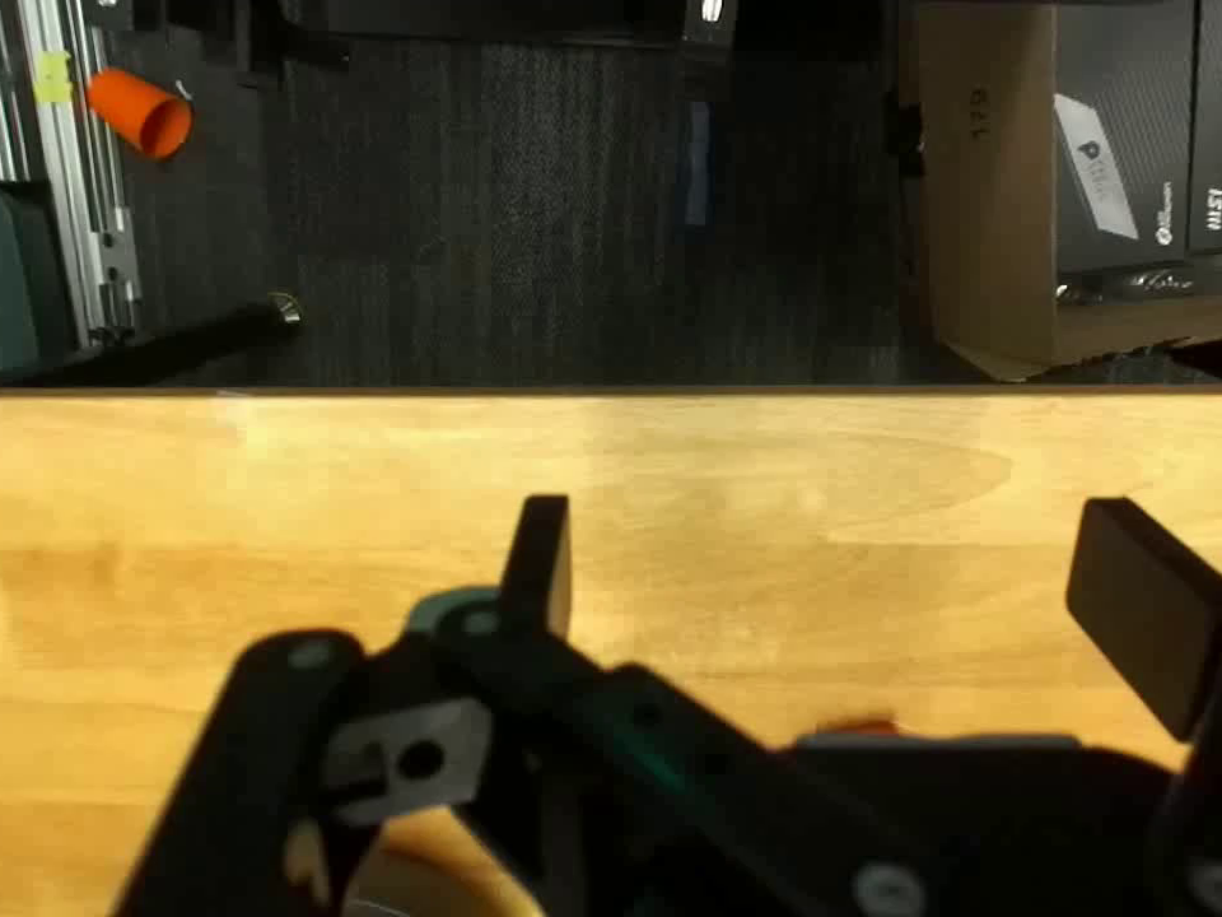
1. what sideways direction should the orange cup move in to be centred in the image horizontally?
right
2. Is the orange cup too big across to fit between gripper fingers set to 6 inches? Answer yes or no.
no
